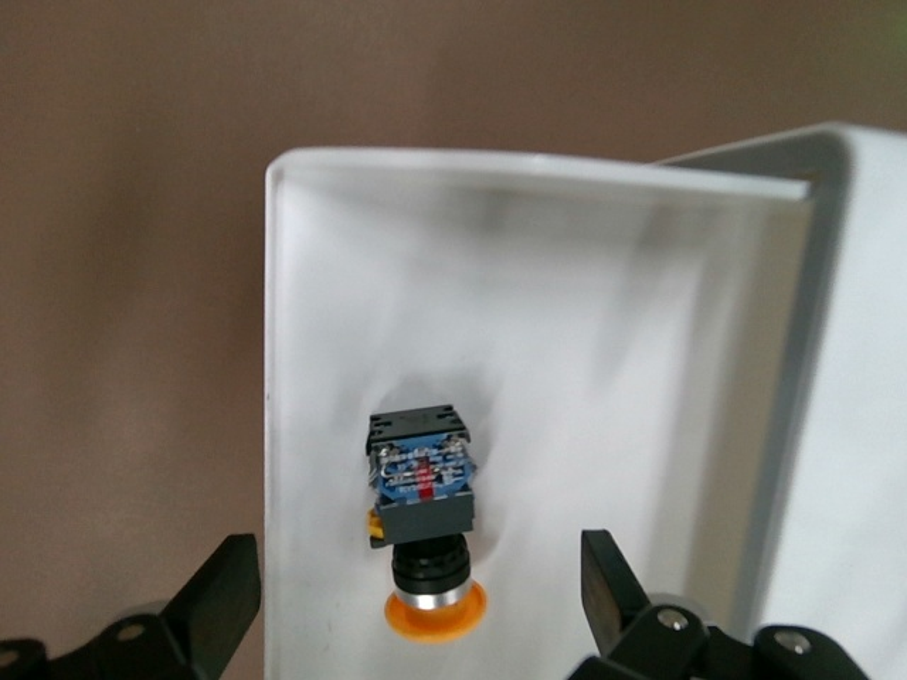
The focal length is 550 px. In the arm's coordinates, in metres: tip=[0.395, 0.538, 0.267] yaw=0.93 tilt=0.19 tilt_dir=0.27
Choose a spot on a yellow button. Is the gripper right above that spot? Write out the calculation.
Yellow button: at (423, 497)
Where the gripper would land: (414, 507)
Offset right in the picture: about 0.003 m
Offset up in the picture: about 0.002 m
Picture right, in the arm's axes = (cos(yaw), sin(yaw)) = (cos(0.93), sin(0.93)) = (0.598, 0.802)
Picture up, in the arm's axes = (-sin(yaw), cos(yaw)) = (-0.802, 0.598)
Move = offset right * picture right + offset up * picture up = 0.003 * (0.598, 0.802) + 0.002 * (-0.802, 0.598) = (0.000, 0.004) m
Target = tip + move = (0.395, 0.538) + (0.000, 0.004) = (0.395, 0.542) m
Length of the move = sqrt(0.000^2 + 0.004^2) = 0.004 m
Lined up (within 0.02 m)? 0.004 < 0.02, so yes
